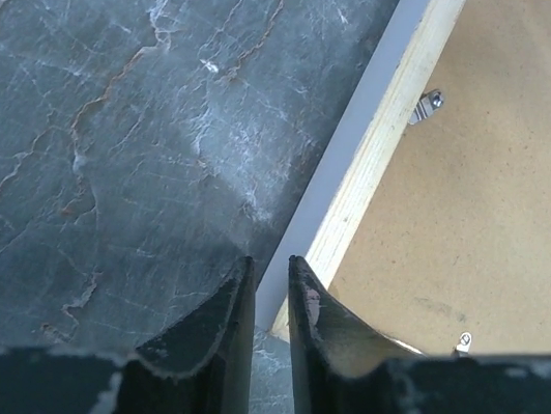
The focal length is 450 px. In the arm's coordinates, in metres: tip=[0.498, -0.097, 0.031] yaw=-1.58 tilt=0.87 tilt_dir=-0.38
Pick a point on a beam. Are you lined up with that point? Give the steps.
Beam: at (364, 141)
Spot straight below the gripper: (251, 256)
Gap right in the image ≈ 0.038 m
Gap up in the image ≈ 0.041 m
Image right, in the arm's axes = (cos(yaw), sin(yaw)) = (cos(-1.58), sin(-1.58)) = (-0.009, -1.000)
Image up, in the arm's axes = (-sin(yaw), cos(yaw)) = (1.000, -0.009)
Move = gap right × image right + gap up × image up = 0.038 × (-0.009, -1.000) + 0.041 × (1.000, -0.009) = (0.041, -0.038) m
New position = tip + move = (0.498, -0.097) + (0.041, -0.038) = (0.539, -0.135) m
Length of the move = √(0.041² + (-0.038)²) = 0.056 m
Lined up (within 0.02 m)? 0.056 ≥ 0.02, so no
